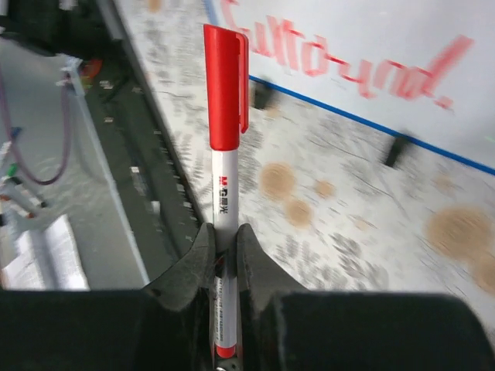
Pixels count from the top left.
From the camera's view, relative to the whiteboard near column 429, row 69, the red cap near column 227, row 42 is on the left.
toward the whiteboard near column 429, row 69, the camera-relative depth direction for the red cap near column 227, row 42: farther
